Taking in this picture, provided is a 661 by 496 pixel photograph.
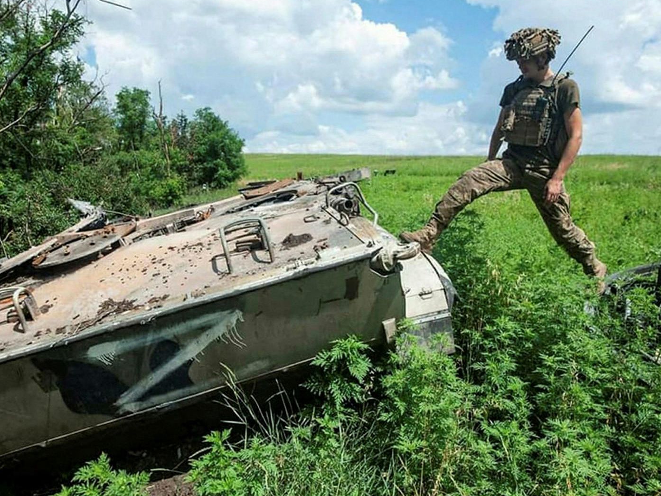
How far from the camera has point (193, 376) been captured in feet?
9.17

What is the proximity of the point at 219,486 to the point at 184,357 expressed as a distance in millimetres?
713

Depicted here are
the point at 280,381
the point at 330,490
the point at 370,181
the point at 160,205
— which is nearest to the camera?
the point at 330,490

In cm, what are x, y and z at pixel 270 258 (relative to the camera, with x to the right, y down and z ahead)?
(-33, 6, 293)

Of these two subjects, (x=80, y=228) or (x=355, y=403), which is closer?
(x=355, y=403)

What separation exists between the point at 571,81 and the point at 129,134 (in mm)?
31838

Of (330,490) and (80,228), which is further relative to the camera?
(80,228)

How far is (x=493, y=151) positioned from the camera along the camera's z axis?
5.07 metres

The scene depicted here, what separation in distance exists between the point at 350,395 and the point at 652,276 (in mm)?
2592

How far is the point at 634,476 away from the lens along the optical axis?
255 cm

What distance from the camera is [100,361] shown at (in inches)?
104

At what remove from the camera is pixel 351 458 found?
2786mm

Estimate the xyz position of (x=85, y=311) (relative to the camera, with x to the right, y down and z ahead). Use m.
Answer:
(-1.34, 0.35, 2.90)

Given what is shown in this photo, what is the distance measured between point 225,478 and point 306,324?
86 centimetres

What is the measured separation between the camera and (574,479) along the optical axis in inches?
91.8

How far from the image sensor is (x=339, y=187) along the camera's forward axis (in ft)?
13.2

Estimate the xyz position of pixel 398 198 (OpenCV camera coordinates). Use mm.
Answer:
(1904, -1383, 14858)

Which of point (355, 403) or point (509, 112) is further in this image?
point (509, 112)

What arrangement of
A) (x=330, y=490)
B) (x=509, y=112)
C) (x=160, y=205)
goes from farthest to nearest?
(x=160, y=205)
(x=509, y=112)
(x=330, y=490)

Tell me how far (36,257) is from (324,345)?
2.21m

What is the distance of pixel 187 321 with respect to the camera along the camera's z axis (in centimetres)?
268

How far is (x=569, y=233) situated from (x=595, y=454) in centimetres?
257

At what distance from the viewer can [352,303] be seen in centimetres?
287
